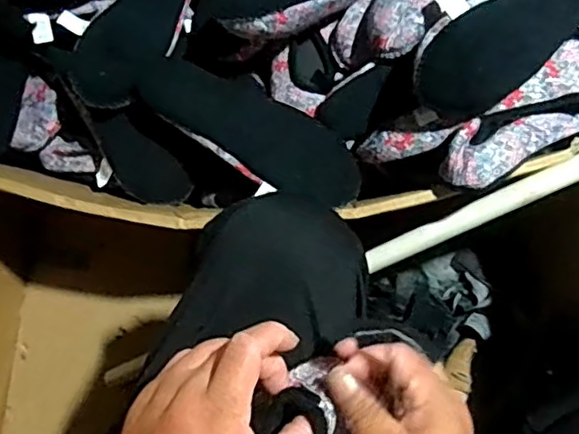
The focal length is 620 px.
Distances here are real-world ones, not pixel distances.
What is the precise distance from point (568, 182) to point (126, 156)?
490 millimetres

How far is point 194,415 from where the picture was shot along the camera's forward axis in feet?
1.061

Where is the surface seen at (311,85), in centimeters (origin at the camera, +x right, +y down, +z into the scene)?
(2.6, -14.4, 67.1)

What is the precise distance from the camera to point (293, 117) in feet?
2.177

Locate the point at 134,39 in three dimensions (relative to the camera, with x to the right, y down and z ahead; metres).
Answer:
(-0.174, -0.202, 0.711)

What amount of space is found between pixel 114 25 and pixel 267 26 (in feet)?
0.661

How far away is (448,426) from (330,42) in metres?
0.476

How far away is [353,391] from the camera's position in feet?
1.160

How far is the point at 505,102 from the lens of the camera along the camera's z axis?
2.003 feet

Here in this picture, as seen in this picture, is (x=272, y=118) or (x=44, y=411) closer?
(x=272, y=118)

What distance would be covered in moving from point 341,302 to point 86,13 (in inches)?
19.33

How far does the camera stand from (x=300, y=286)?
442 millimetres

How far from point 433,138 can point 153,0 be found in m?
0.367

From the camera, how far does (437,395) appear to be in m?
0.341

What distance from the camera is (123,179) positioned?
0.748 meters

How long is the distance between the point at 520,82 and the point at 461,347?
35.7 centimetres

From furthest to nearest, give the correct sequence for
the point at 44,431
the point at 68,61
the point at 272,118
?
the point at 44,431
the point at 68,61
the point at 272,118

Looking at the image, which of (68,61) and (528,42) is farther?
(68,61)

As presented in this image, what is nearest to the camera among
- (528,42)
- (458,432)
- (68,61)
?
(458,432)

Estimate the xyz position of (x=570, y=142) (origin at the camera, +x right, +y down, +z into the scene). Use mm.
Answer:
(288, -76, 613)

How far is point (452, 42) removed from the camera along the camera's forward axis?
56.5cm

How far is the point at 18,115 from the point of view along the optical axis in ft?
2.535

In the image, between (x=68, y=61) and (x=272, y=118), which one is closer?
(x=272, y=118)
